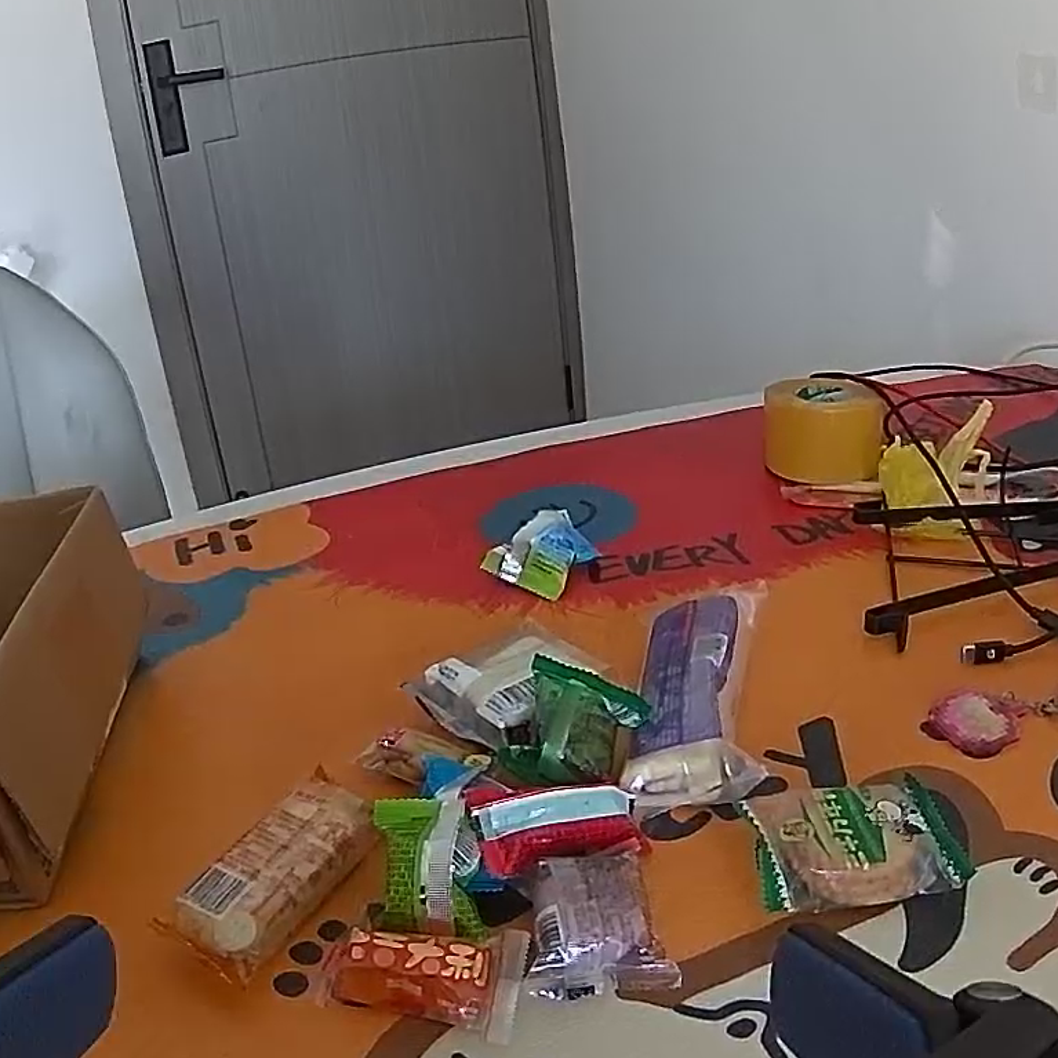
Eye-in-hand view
In this photo, the way the green-edged biscuit pack @ [850, 847] must go, left or right, to reach the orange packet is left.
If the robot picked up the purple pack @ [698, 654], it would carry it to the orange packet by moving it to the left in the frame.
Which way the purple pack @ [698, 654] moves to reach the cracker pack @ [271, 875], left or right in the image: left.
The way the green-edged biscuit pack @ [850, 847] must go, vertically in the frame, to land at the purple pack @ [698, 654] is up.
